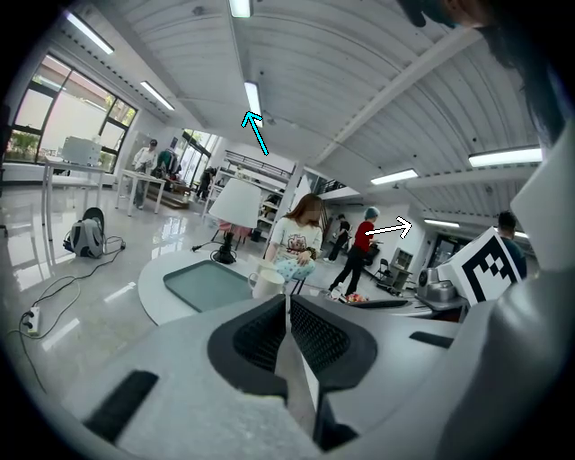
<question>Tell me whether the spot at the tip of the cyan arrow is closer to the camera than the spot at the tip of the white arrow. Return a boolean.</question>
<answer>true</answer>
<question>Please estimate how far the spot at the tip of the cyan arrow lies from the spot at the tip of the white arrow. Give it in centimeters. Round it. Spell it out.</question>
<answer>five hundred seventy-four centimetres</answer>
